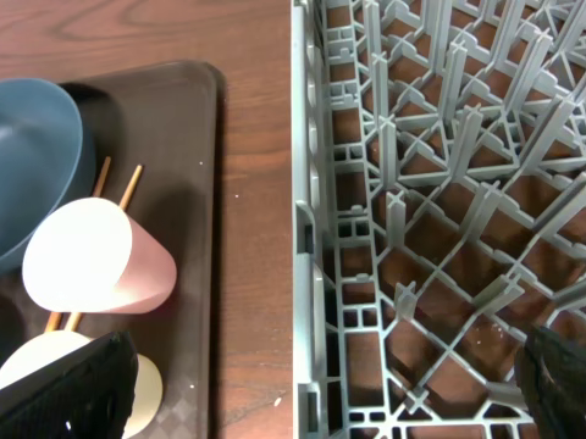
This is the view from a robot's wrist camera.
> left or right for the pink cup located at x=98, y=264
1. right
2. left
2
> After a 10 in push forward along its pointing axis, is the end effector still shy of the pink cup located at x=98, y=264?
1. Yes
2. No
2
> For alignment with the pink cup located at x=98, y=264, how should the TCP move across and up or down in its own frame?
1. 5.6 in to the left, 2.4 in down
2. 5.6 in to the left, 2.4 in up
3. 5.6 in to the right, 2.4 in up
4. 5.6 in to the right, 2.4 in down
1
